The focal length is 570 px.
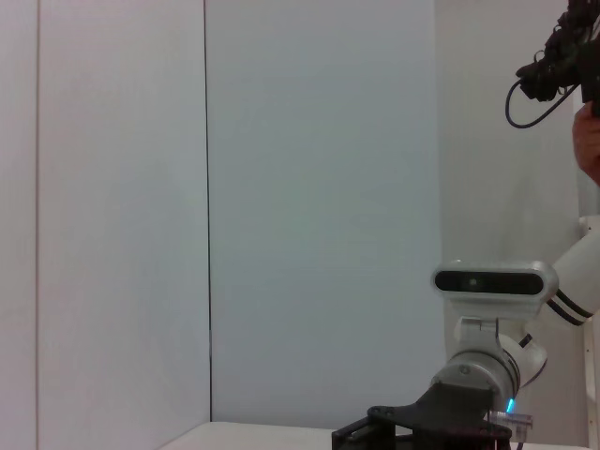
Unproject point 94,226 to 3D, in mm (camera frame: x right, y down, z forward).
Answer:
(-244, -1, 702)

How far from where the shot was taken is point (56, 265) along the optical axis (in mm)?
637

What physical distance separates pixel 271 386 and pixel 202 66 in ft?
1.867

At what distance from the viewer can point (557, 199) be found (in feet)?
5.821

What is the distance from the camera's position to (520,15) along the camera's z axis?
1832mm

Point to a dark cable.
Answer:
[507, 102]

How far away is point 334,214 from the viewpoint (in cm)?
95.6

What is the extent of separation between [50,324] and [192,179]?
392mm

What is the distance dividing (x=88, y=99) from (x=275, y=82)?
37.6cm

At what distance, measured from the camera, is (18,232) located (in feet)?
1.922

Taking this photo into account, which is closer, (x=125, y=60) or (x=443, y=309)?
(x=125, y=60)

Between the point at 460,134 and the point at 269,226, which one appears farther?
the point at 460,134

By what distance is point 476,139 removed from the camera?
1.836 m

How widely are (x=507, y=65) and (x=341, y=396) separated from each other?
4.384 feet

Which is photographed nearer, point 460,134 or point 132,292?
point 132,292

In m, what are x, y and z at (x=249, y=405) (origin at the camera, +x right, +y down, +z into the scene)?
(-0.074, 0.300, 0.964)

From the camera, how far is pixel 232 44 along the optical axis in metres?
1.015

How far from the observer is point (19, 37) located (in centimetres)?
60.1
